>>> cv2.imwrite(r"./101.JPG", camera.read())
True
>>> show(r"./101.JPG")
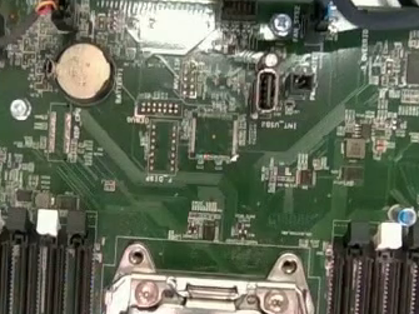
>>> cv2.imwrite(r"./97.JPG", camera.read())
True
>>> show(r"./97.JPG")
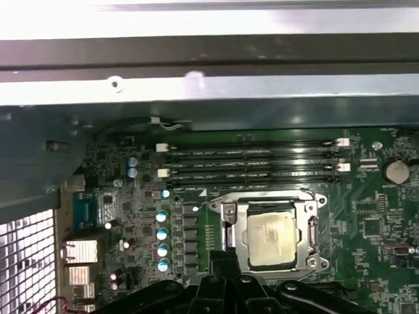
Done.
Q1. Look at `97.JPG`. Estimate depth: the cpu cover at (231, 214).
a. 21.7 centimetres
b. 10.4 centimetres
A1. a

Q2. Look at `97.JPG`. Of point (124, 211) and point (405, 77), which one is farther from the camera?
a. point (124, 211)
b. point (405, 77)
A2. a

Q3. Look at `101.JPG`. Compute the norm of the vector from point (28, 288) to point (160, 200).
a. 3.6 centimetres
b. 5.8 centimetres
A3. b

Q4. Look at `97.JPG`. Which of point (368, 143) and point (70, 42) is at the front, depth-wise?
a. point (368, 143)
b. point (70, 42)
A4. b

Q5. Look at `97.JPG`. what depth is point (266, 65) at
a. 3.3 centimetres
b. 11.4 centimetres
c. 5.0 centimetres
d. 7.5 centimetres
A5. d

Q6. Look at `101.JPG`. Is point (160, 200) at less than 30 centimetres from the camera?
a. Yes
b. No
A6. a

